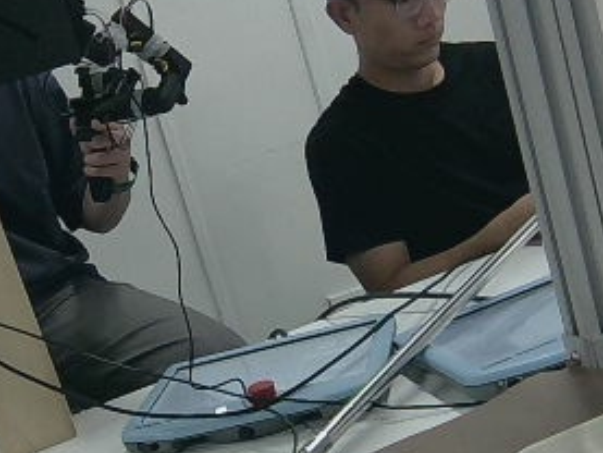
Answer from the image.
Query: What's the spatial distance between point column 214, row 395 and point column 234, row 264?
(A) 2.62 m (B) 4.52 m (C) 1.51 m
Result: (C)
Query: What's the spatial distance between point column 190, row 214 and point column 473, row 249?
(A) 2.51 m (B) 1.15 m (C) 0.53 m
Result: (B)
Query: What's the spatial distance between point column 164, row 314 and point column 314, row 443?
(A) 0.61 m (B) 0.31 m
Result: (A)
